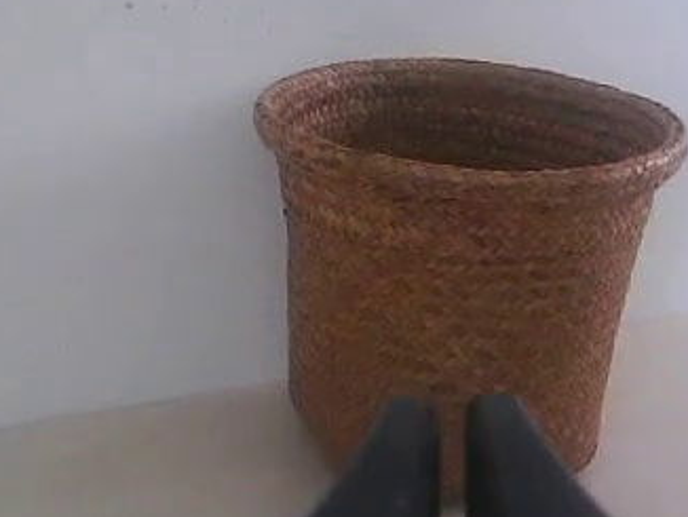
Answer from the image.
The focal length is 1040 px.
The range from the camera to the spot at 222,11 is 0.659 m.
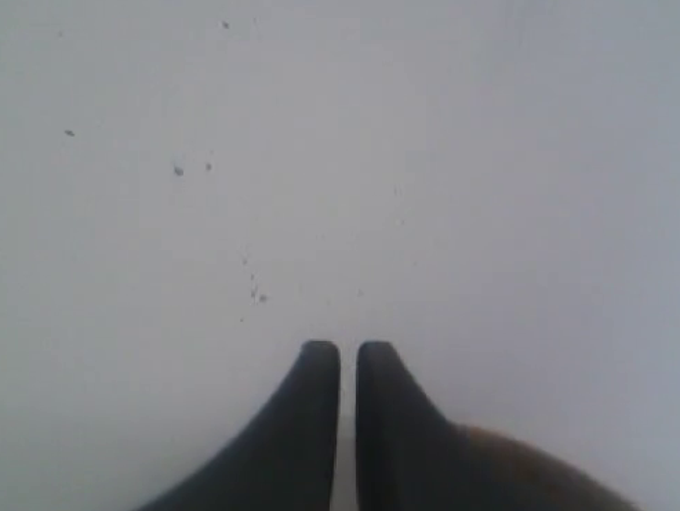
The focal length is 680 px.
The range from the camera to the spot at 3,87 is 0.604 m.
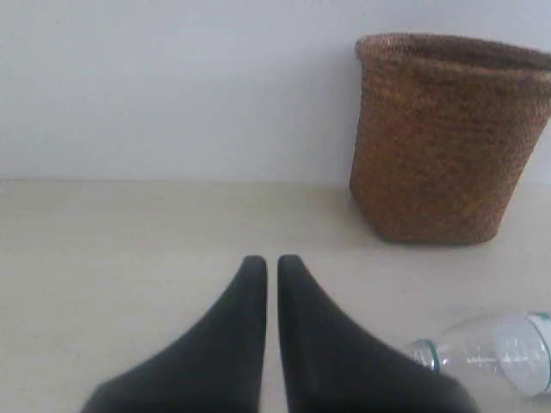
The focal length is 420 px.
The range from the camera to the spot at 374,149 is 0.547 m.
